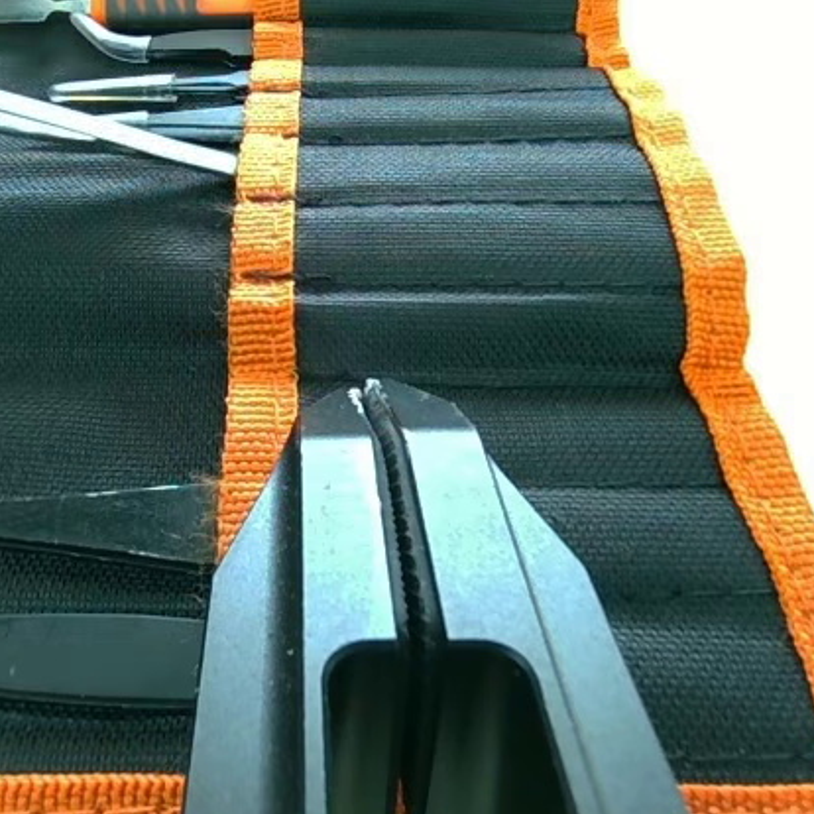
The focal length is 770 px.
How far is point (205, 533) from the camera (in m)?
0.100
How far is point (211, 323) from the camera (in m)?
0.121
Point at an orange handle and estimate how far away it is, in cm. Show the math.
Pixel: (148, 2)
Endpoints: (91, 7), (252, 1)
Apparent size = √((252 - 91)² + (7 - 1)²) = 161 px
Actual size ≈ 3.7 cm
Distance = focal length × actual size / apparent size = 770 × 3.7 / 161 = 17.7 cm
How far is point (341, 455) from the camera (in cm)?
7.6
